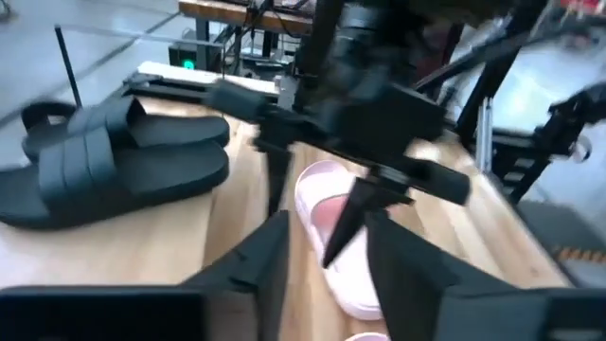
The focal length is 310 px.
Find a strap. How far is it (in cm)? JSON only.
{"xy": [39, 112], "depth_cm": 47.3}
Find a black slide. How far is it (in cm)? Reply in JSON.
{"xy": [98, 178], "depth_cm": 31.0}
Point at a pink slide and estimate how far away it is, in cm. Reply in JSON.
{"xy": [325, 183], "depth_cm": 42.0}
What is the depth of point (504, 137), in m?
0.725
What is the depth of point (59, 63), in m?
2.537
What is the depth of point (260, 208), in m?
0.436
